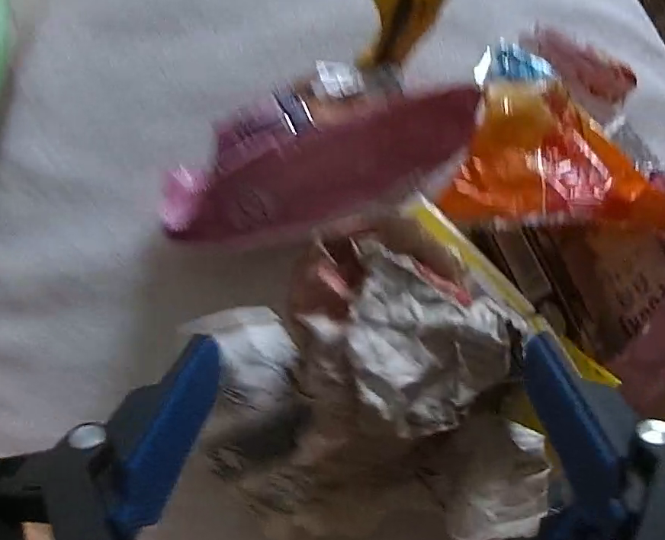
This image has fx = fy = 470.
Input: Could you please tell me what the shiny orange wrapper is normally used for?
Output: Packaging food or snacks
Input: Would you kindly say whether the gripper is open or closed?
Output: The gripper is open.
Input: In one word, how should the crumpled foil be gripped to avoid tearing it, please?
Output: Gently
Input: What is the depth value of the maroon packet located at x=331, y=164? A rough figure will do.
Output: Approx. 19 centimeters.
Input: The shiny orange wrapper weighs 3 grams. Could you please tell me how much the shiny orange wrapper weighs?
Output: The shiny orange wrapper weighs 3 grams.
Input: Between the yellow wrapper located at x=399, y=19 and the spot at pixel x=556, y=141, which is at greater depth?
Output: The yellow wrapper located at x=399, y=19.
